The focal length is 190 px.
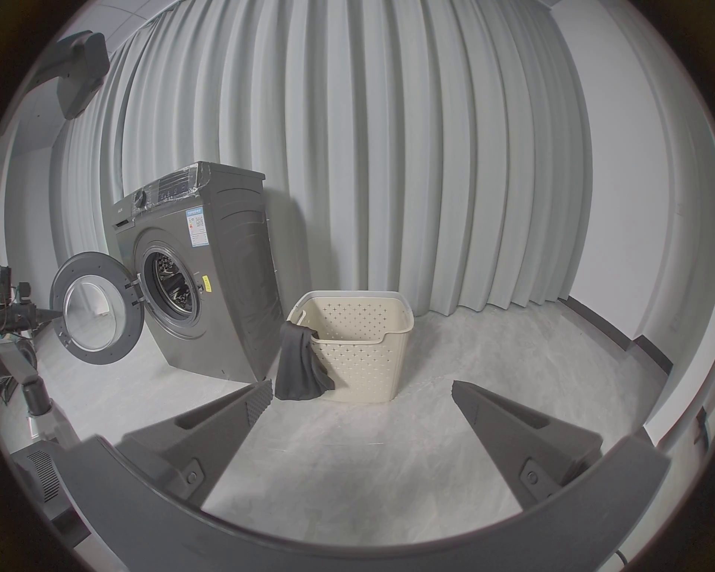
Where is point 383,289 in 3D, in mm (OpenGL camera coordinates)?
(144, -23, -1093)

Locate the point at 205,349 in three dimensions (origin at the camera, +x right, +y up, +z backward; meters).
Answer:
(-0.618, -0.260, -0.636)

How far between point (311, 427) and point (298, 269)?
32.31 inches

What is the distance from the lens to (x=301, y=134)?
0.75 m

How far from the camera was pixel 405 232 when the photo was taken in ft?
3.33

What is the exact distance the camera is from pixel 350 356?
1.828 ft

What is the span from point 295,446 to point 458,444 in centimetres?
53.5

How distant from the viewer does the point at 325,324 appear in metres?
0.81

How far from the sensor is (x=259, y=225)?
74.1 cm

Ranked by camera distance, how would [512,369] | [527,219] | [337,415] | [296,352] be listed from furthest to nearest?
[527,219] → [512,369] → [337,415] → [296,352]

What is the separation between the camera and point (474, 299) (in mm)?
1166

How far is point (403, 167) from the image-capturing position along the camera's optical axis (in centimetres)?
87.8

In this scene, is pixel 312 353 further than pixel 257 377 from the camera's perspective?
No

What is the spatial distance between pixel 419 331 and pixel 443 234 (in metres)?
0.57

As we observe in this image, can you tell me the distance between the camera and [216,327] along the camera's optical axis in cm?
58.8

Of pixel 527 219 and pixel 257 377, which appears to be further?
pixel 527 219

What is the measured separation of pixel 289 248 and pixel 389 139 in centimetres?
76.2

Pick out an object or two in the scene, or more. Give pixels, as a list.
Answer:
- basket (358, 339)
